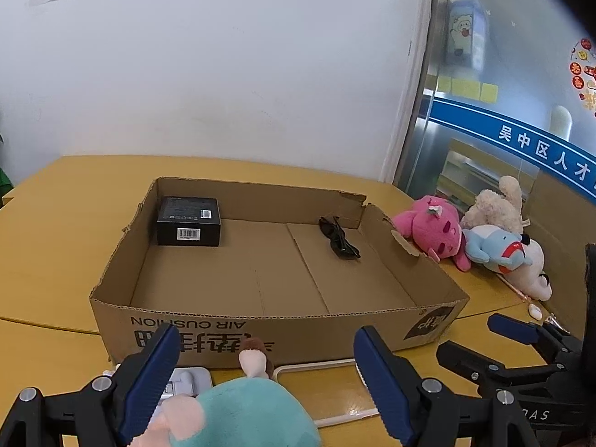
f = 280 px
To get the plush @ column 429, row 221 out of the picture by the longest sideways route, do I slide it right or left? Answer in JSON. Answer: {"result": "left"}
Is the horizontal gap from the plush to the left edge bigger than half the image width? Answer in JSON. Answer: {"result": "yes"}
